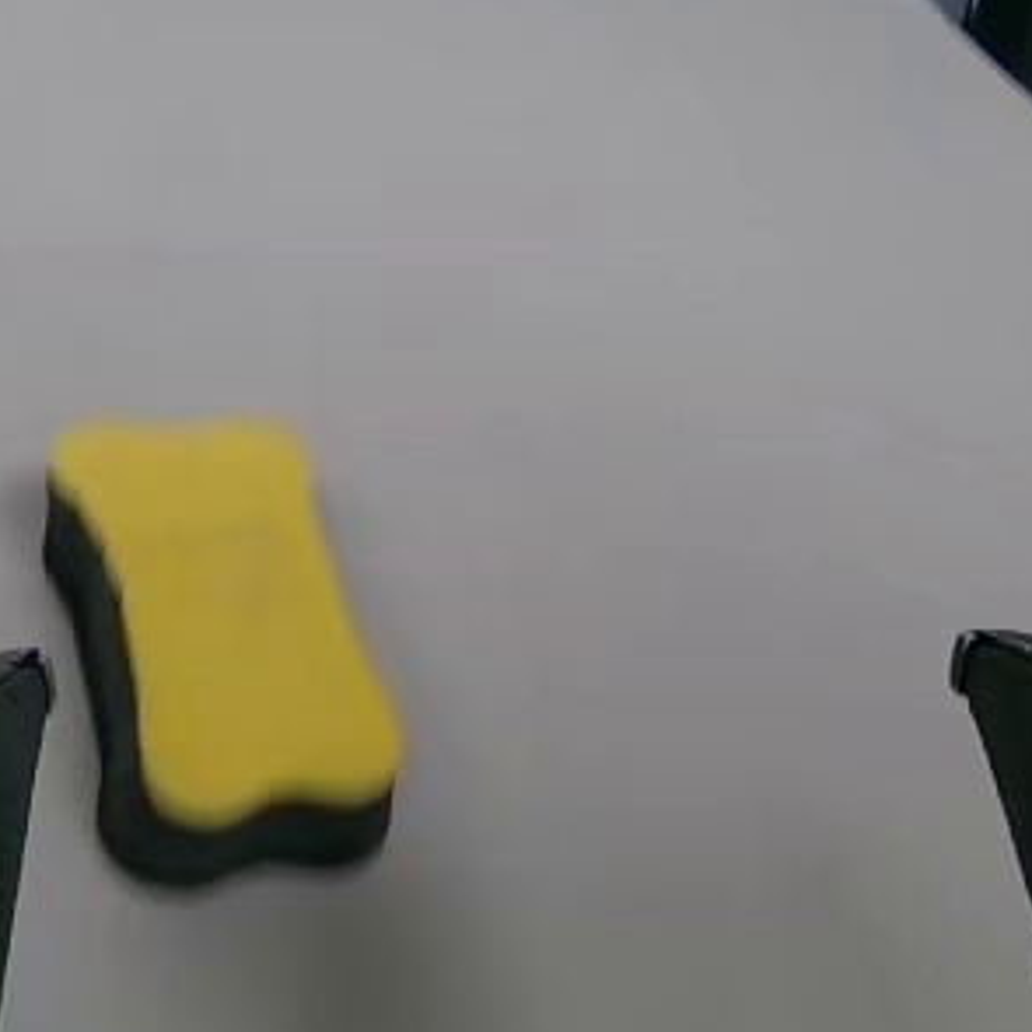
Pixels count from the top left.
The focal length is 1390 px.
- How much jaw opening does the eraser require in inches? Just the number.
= 1.4
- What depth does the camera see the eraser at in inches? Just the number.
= 6.8
